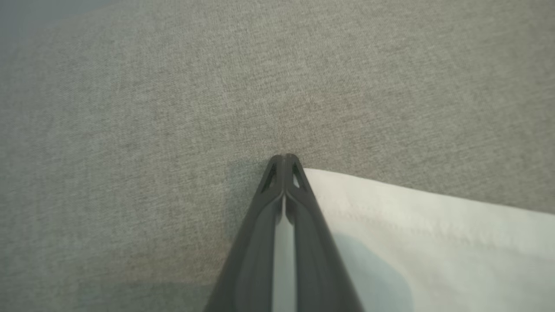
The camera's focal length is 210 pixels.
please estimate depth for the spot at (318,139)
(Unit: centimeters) Approximately 9.7 centimeters.
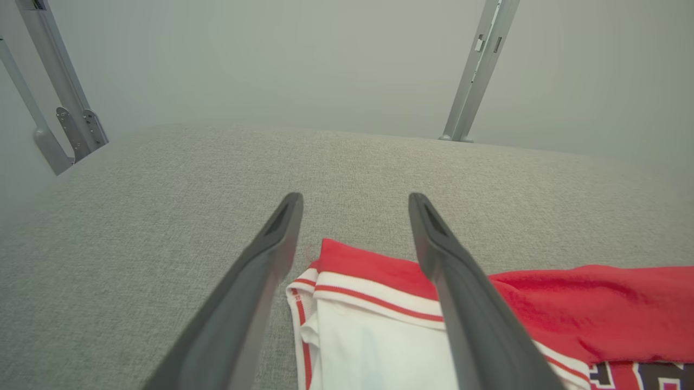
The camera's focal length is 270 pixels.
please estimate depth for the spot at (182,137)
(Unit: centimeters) Approximately 36.3 centimeters.
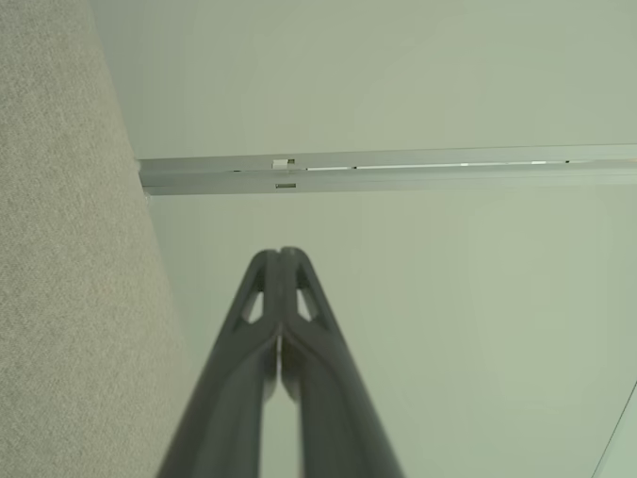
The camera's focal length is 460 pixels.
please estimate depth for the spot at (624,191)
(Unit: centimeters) Approximately 75.7 centimeters.
